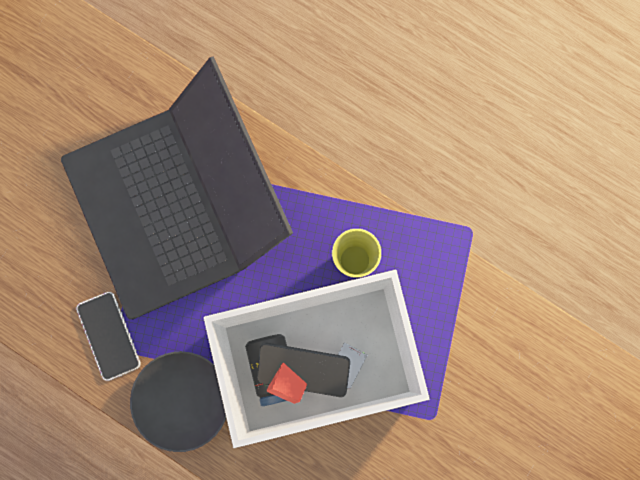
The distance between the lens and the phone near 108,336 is 170 cm.
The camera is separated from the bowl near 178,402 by 168 cm.
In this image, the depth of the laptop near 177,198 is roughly 172 cm.
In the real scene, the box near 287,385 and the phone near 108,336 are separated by 34 cm, point to point.
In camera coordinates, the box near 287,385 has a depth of 159 cm.
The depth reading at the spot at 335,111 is 246 cm.
